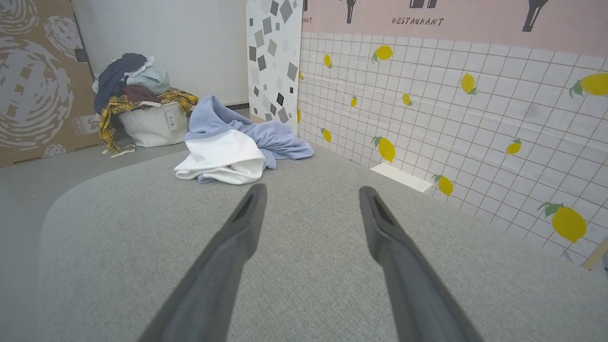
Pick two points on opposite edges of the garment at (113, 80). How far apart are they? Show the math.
Actual span ≈ 34.6 cm
Edge pixels: (94, 106), (134, 53)
Apparent span = √((134 - 94)² + (106 - 53)²) = 66 px
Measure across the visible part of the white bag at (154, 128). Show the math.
Actual span ≈ 23.0 cm
Edge pixels: (150, 107), (158, 146)
Apparent span = √((158 - 150)² + (146 - 107)²) = 40 px
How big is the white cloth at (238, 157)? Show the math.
Actual span ≈ 12.7 cm
Edge pixels: (190, 152), (265, 160)
Apparent span = √((265 - 190)² + (160 - 152)²) = 75 px
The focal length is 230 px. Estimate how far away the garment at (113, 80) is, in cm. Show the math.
Depth = focal length · actual span / apparent span = 230 · 34.6 / 66 = 120.6 cm
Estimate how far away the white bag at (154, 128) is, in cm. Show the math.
Depth = focal length · actual span / apparent span = 230 · 23.0 / 40 = 132.2 cm
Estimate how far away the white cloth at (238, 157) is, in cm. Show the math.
Depth = focal length · actual span / apparent span = 230 · 12.7 / 75 = 38.9 cm
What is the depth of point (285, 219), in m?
0.315
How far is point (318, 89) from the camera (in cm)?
115.6
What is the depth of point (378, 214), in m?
0.089
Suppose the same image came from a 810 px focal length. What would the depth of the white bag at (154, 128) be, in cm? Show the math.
Depth = focal length · actual span / apparent span = 810 · 23.0 / 40 = 465.8 cm
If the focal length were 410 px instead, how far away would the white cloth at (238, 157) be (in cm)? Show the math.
Depth = focal length · actual span / apparent span = 410 · 12.7 / 75 = 69.4 cm
